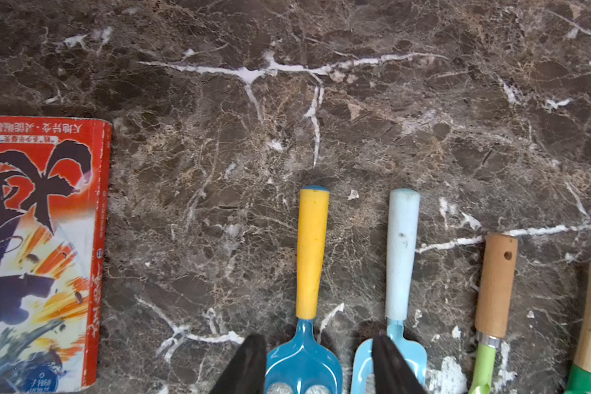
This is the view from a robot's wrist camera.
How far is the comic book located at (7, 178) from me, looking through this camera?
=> 237 mm
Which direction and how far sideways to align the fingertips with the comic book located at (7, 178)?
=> 252 mm to the left
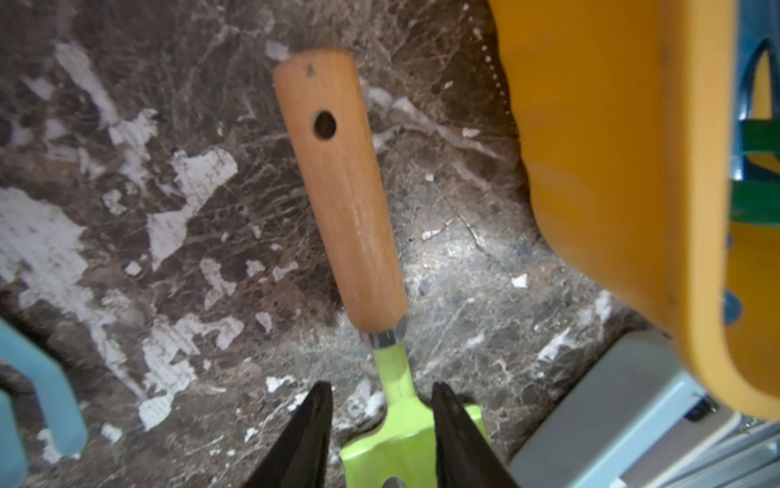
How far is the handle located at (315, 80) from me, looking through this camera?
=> 67 mm
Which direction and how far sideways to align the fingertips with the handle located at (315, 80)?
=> 16 mm to the left
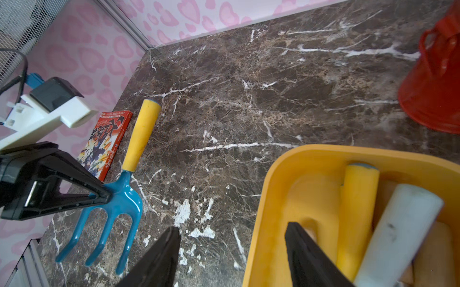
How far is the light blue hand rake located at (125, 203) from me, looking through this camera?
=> 223 mm
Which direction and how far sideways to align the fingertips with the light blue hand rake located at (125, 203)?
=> 148 mm to the left
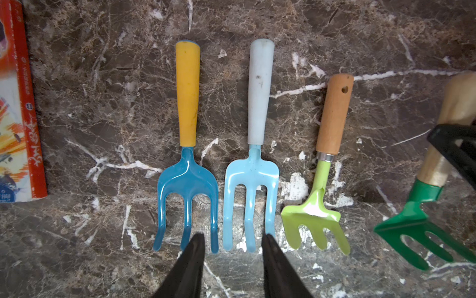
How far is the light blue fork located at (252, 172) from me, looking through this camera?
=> 192 mm
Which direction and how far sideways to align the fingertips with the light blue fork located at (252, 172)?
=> 22 mm to the right
